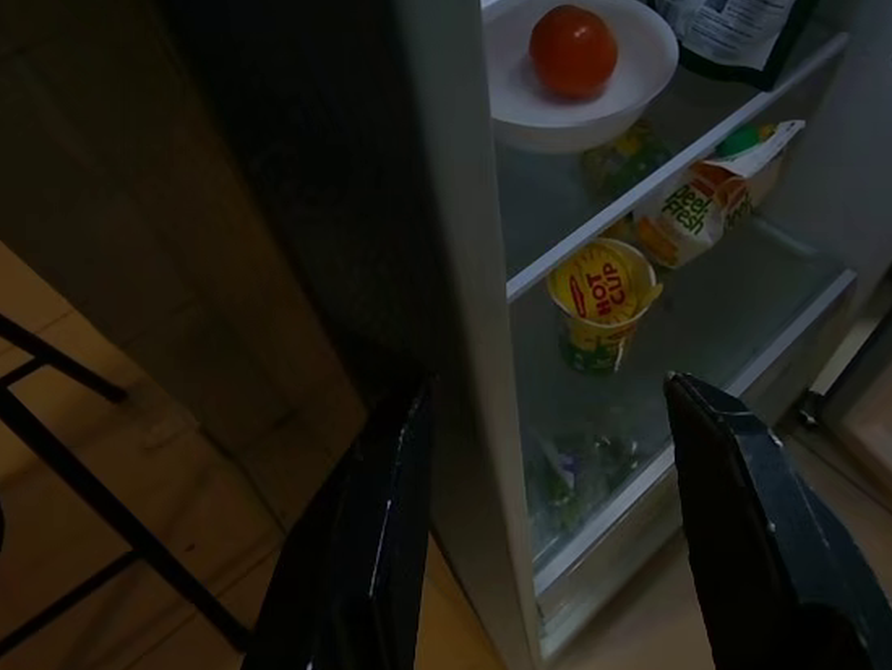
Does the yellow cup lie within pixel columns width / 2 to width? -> Yes
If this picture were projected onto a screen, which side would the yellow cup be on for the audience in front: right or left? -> Right
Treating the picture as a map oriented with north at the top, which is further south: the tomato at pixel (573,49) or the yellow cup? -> The yellow cup
